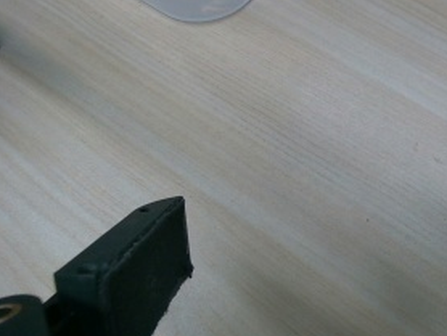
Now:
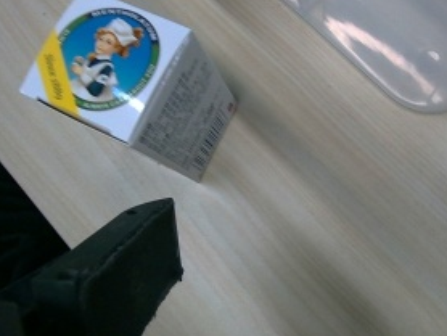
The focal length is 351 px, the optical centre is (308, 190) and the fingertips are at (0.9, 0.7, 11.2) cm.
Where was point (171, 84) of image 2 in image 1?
out of view
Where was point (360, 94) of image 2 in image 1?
[135, 17]
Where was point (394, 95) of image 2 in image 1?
[169, 12]
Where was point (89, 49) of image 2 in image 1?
out of view
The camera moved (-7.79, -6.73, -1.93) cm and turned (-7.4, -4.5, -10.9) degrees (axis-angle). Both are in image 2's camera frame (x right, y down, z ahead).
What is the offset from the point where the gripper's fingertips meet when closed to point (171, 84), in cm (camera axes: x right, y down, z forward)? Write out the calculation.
In image 1: out of view, so can't triangulate
Estimated depth ≈ 11.8 cm
Right of the camera = (x - centre x) × depth / focal length = (171 - 308) × 11.8 / 351 = -4.6 cm
Down from the camera = (y - centre y) × depth / focal length = (84 - 190) × 11.8 / 351 = -3.6 cm
From the fingertips = (right, down, depth) - fingertips = (-4.6, -3.6, 11.8) - (0.9, 0.7, 11.2) = (-5.5, -4.3, 0.6) cm
Between the fingers? no
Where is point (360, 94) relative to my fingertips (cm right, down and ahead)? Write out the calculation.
In image 1: (135, 17)
Lens distortion: small
With the camera's turn undone = (135, 17) rotated by (7.4, 4.5, 10.9) degrees = (197, -66)
Shift in x = 197 - 360 = -163 px
Pixels from centre = 197 - 308 = -111 px
Depth = (focal length × move right - pixels from centre × move ahead) / shift = (351 × (-7.79) - (-111) × (-1.93)) / (-163) = (-2734.29 - 214.23) / (-163) = -2948.52 / (-163) = 18.1 cm
Right of the camera = (x - centre x) × depth / focal length = (360 - 308) × 18.1 / 351 = 2.7 cm
Down from the camera = (y - centre y) × depth / focal length = (94 - 190) × 18.1 / 351 = -5.0 cm
From the fingertips = (right, down, depth) - fingertips = (2.7, -5.0, 18.1) - (0.9, 0.7, 11.2) = (1.8, -5.7, 6.9) cm
Between the fingers? no
